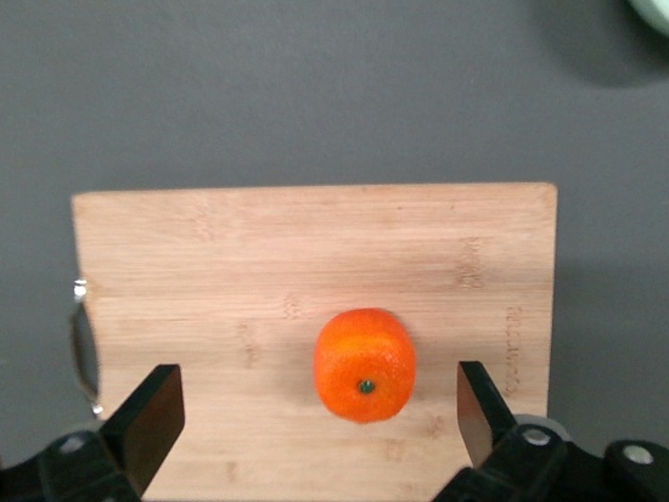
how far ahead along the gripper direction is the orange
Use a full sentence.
In the pointing direction, the distance still to close between the jaws and the orange is 11.6 cm.

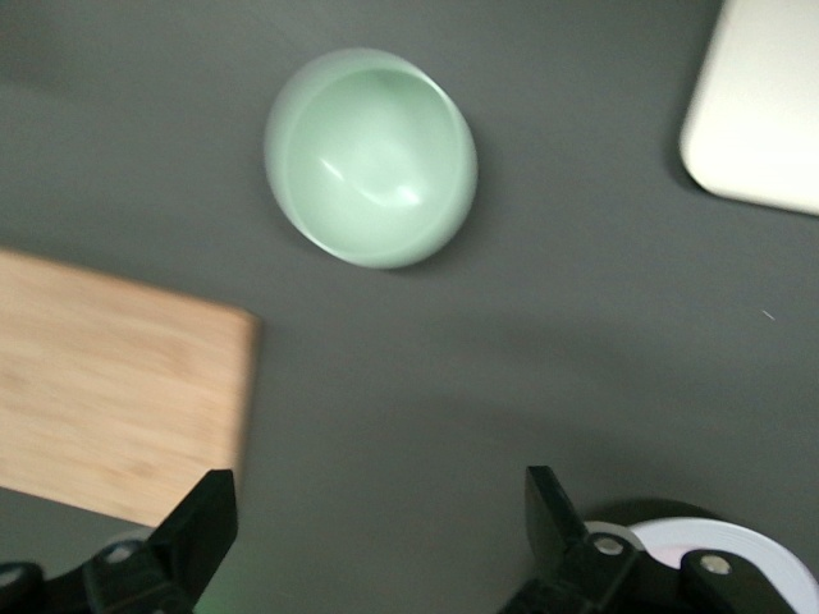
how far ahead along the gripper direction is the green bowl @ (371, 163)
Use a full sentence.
In the pointing direction, the distance still to close between the jaws and the green bowl is 22.7 cm.

